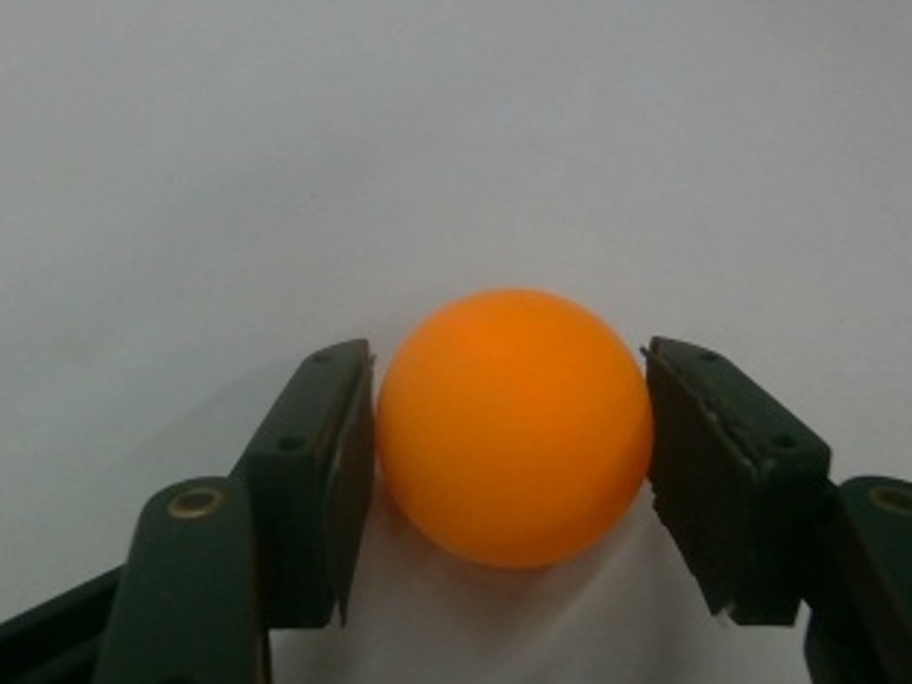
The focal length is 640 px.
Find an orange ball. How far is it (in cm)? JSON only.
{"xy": [513, 431], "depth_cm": 6.9}
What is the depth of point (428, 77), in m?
0.16
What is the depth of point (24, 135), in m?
0.14
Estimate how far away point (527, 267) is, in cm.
13.4
